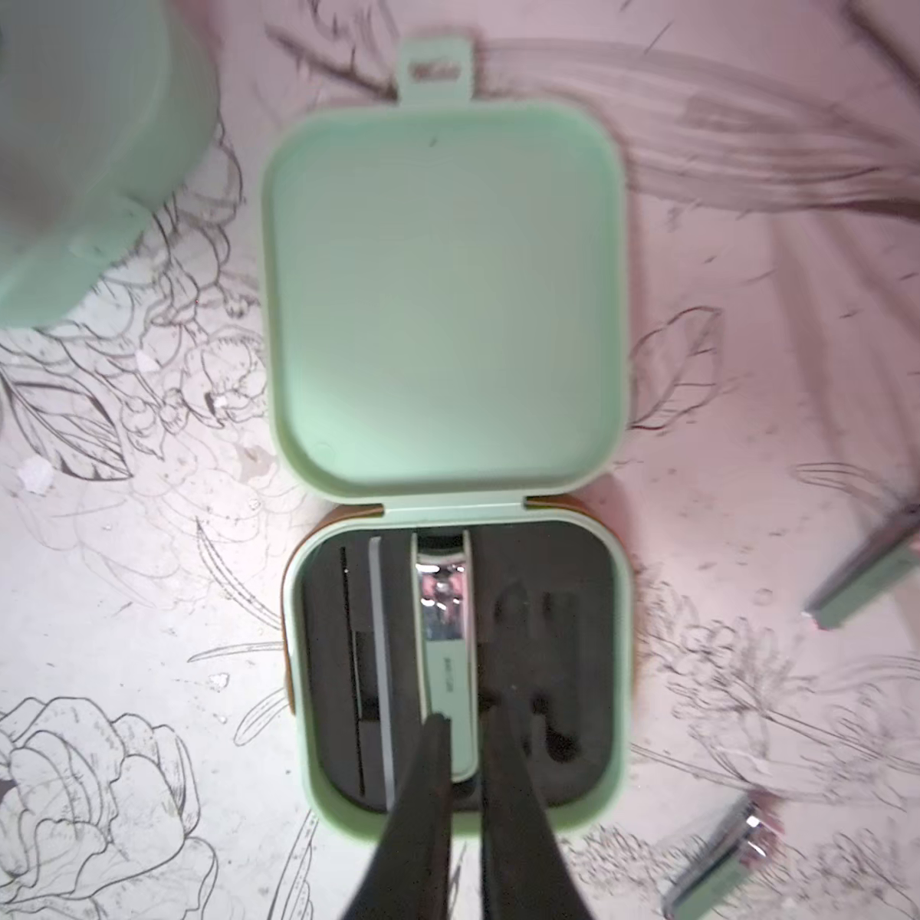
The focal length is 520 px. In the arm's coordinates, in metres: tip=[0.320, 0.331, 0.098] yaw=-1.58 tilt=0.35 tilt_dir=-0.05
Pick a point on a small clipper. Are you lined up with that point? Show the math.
Small clipper: at (444, 553)
Where the gripper would land: (466, 602)
Offset right in the picture ~ -0.007 m
Offset up in the picture ~ 0.013 m
Picture right, in the arm's axes = (cos(yaw), sin(yaw)) = (cos(-1.58), sin(-1.58)) = (-0.009, -1.000)
Picture up, in the arm's axes = (-sin(yaw), cos(yaw)) = (1.000, -0.009)
Move = offset right * picture right + offset up * picture up = -0.007 * (-0.009, -1.000) + 0.013 * (1.000, -0.009) = (0.013, 0.007) m
Target = tip + move = (0.320, 0.331) + (0.013, 0.007) = (0.333, 0.338) m
Distance to move = sqrt(0.013**2 + 0.007**2) = 0.015 m
Lined up (within 0.02 m)? 0.015 < 0.02, so yes
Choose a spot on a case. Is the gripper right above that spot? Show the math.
Case: at (444, 208)
Where the gripper would land: (466, 602)
Offset right in the picture ~ -0.008 m
Offset up in the picture ~ 0.111 m
Picture right, in the arm's axes = (cos(yaw), sin(yaw)) = (cos(-1.58), sin(-1.58)) = (-0.009, -1.000)
Picture up, in the arm's axes = (-sin(yaw), cos(yaw)) = (1.000, -0.009)
Move = offset right * picture right + offset up * picture up = -0.008 * (-0.009, -1.000) + 0.111 * (1.000, -0.009) = (0.111, 0.007) m
Target = tip + move = (0.320, 0.331) + (0.111, 0.007) = (0.431, 0.338) m
Distance to move = sqrt(0.111**2 + 0.007**2) = 0.111 m
Lined up (within 0.02 m)? 0.111 >= 0.02, so no
